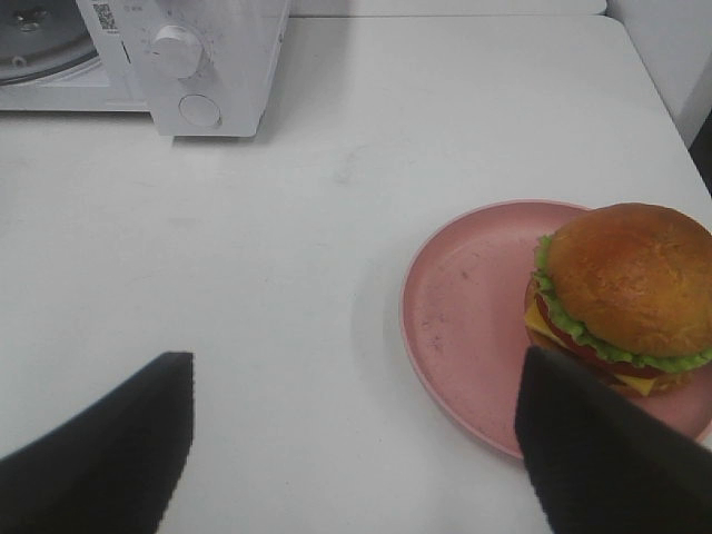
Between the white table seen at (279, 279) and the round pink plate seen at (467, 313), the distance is 14 centimeters.
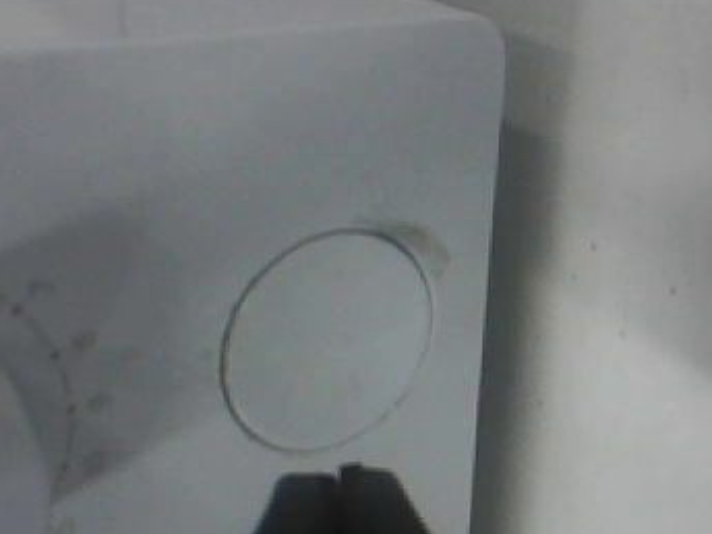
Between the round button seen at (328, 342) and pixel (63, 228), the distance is 4 centimeters.
